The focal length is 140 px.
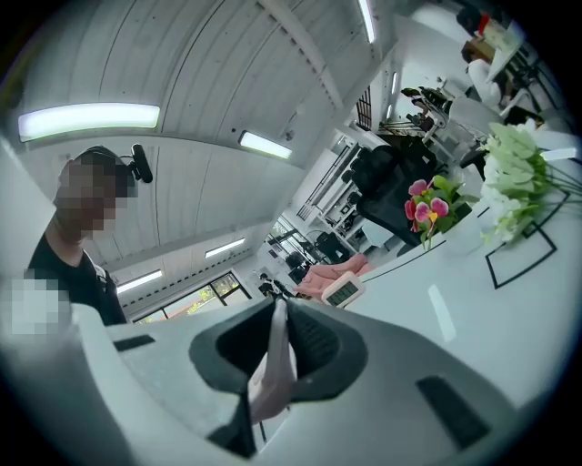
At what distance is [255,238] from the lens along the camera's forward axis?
462.1 centimetres

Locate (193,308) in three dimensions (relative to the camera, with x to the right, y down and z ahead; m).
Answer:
(-2.675, 2.223, 3.300)

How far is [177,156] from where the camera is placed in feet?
4.321

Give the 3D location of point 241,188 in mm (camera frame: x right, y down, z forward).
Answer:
(-874, -899, 2650)

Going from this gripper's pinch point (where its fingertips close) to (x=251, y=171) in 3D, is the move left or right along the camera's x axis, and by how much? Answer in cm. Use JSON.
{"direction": "left", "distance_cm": 62.8}

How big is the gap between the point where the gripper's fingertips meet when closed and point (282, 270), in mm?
4526

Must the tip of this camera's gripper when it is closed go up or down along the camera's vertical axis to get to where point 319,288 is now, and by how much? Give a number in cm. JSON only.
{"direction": "down", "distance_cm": 56.2}

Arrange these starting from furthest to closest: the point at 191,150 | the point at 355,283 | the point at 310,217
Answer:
the point at 310,217, the point at 191,150, the point at 355,283

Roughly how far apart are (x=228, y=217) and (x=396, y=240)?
3.414 m

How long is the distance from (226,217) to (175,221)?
1.142 m

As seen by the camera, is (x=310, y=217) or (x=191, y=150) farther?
(x=310, y=217)

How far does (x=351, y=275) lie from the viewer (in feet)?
1.311

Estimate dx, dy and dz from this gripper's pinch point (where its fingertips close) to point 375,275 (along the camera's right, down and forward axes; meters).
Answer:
(0.302, 0.085, 0.285)

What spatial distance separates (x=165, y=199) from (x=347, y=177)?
11.141 ft

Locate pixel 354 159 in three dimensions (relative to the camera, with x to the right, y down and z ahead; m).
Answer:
(1.565, -1.654, 2.689)

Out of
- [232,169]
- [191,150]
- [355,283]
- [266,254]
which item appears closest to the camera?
[355,283]

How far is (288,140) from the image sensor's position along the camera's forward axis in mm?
2091

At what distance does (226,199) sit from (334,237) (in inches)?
93.26

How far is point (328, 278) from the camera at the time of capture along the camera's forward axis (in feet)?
5.323

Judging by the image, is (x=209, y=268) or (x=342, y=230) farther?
(x=209, y=268)

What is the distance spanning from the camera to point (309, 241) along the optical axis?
162.37 inches

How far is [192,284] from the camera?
3524mm

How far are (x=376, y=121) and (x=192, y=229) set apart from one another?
6.757 metres

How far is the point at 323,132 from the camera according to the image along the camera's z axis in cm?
299.0

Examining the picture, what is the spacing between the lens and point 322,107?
2.330 metres

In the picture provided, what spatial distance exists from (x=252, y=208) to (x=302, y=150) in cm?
194.4

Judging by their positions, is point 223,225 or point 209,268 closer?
point 223,225
